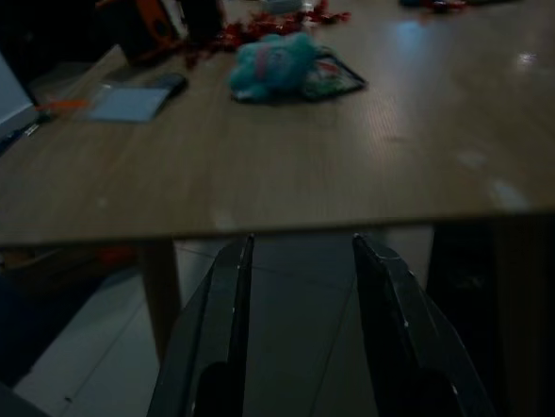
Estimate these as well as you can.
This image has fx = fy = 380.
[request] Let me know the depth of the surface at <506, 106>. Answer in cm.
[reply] 33.4 cm
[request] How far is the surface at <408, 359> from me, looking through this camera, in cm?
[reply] 6.8 cm
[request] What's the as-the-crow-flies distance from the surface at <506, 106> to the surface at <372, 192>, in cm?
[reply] 16.6 cm
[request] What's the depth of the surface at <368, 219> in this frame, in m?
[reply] 0.261 m
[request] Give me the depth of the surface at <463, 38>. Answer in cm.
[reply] 45.8 cm
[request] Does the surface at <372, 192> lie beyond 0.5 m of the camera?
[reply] No
